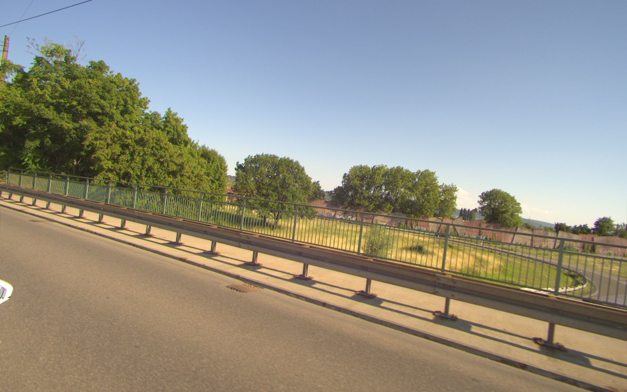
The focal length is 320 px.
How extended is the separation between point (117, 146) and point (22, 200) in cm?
747

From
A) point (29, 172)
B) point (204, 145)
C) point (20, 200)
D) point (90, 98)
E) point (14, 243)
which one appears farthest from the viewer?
point (204, 145)

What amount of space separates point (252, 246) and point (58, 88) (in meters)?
26.4

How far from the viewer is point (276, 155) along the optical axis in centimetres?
6722

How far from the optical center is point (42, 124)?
82.0 feet

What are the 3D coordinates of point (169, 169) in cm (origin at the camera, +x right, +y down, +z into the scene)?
(-1012, -237, 2245)

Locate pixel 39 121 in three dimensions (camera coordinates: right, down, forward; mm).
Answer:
(-20988, -6155, 24572)

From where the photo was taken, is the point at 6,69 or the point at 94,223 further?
the point at 6,69

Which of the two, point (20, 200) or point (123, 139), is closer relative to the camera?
point (20, 200)

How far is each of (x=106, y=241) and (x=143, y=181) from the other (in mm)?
15543

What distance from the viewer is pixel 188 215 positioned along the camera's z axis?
13353mm

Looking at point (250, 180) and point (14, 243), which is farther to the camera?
point (250, 180)

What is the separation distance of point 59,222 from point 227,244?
21.9ft

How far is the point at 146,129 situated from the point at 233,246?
2050cm

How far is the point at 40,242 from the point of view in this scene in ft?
22.9

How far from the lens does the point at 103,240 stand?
8.21 metres

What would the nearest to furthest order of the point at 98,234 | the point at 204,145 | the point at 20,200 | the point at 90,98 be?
the point at 98,234 < the point at 20,200 < the point at 90,98 < the point at 204,145

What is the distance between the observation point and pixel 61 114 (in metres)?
22.2

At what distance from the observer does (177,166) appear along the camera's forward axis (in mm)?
23744

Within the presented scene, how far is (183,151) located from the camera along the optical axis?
2750 cm

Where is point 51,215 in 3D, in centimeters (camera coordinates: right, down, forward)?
(-926, 34, 1131)

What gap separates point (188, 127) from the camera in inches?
1166

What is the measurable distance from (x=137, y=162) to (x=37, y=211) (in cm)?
1086
